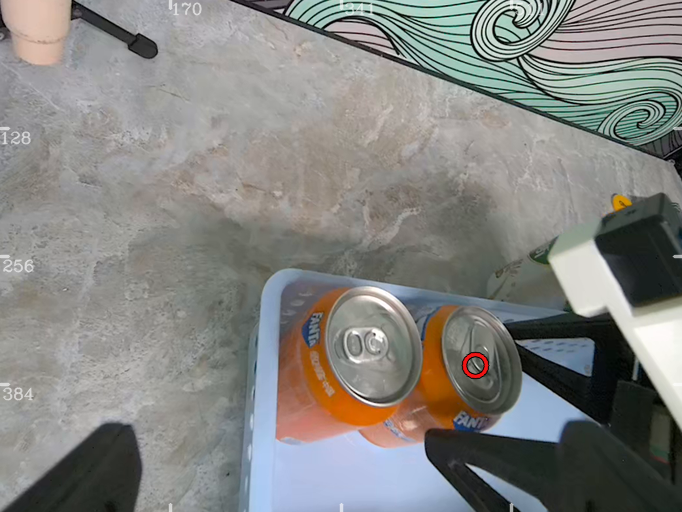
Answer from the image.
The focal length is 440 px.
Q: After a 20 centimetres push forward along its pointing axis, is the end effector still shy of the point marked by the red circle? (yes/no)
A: no
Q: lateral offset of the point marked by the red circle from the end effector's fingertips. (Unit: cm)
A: right 6.9
